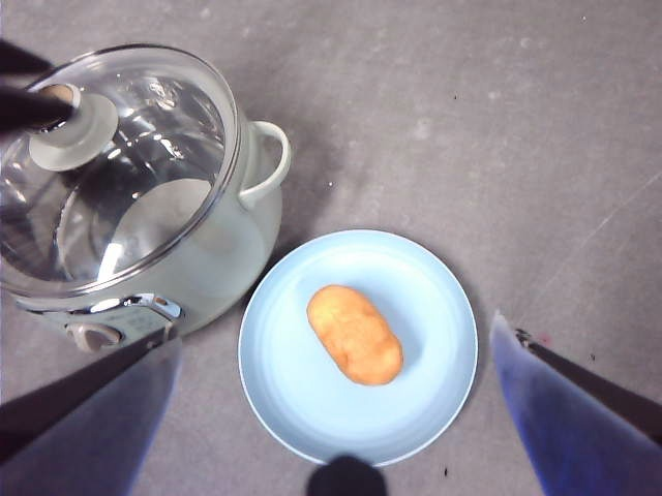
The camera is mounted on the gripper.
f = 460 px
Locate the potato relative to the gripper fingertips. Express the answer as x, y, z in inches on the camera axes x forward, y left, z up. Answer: 8.7, -0.5, -1.7
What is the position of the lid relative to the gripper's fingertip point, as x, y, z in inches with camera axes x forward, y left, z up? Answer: 13.3, 9.3, 3.3
